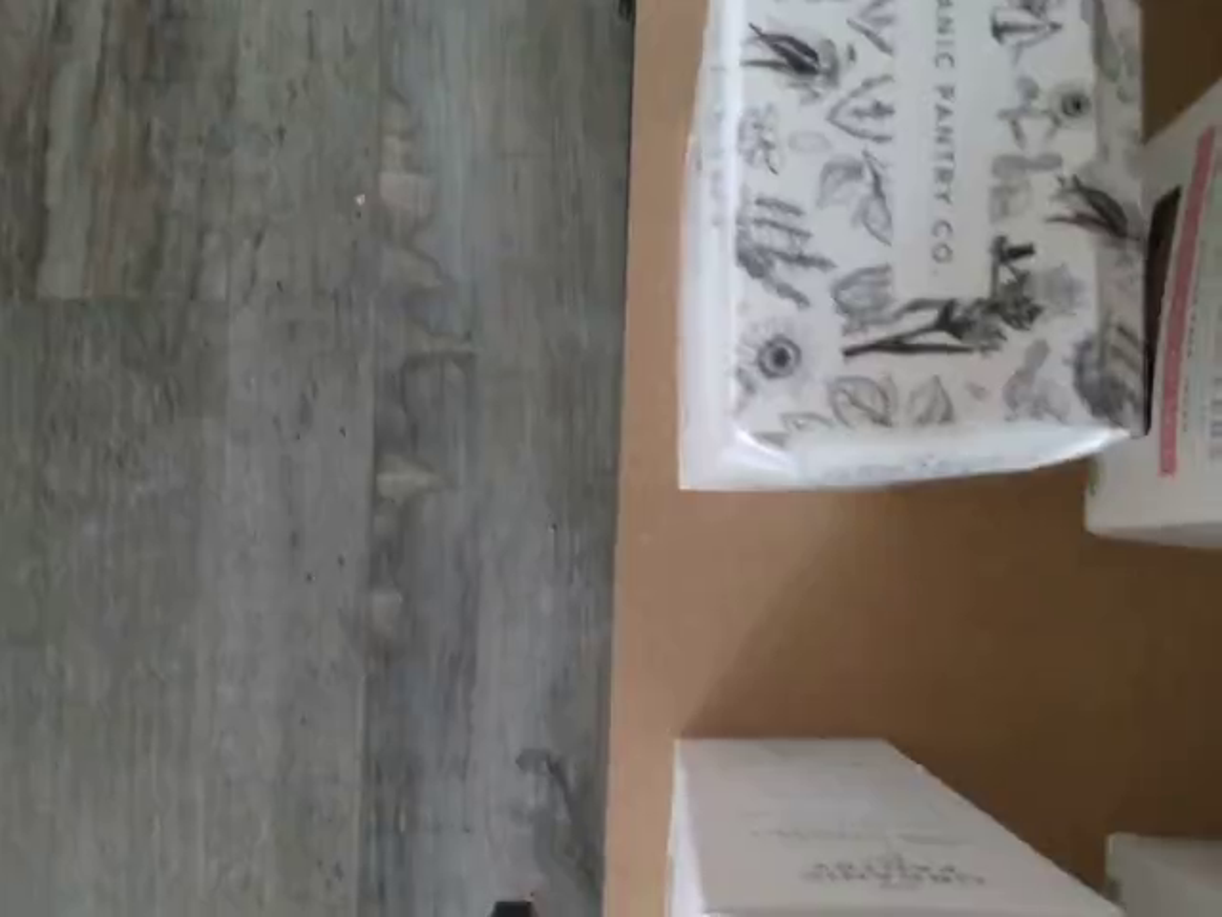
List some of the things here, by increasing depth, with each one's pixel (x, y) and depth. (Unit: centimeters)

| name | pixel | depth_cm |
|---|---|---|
| white floral package | [913, 230] | 17.7 |
| white box | [760, 828] | 22.9 |
| white box | [1165, 486] | 29.8 |
| brown cardboard box | [1062, 681] | 35.3 |

